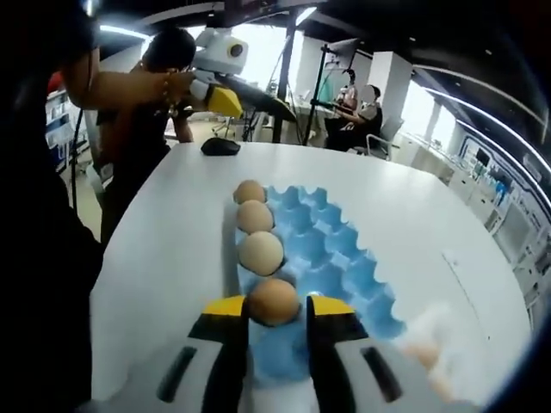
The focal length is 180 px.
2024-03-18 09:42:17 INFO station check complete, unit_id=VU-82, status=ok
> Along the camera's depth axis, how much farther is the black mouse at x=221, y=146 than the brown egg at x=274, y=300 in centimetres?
28.7 centimetres
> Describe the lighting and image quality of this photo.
Bright light comes from the windows and ceiling strips, while the wide-angle image is soft, with dark edges and some blur.
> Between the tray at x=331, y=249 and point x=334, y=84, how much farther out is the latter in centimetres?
113.5 centimetres
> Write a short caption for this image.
A two-fingered gripper reaches for an egg in a blue tray on a white table.
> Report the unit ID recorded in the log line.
VU-82
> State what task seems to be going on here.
A gripper seems to be placing eggs into, or picking them from, a blue egg tray.
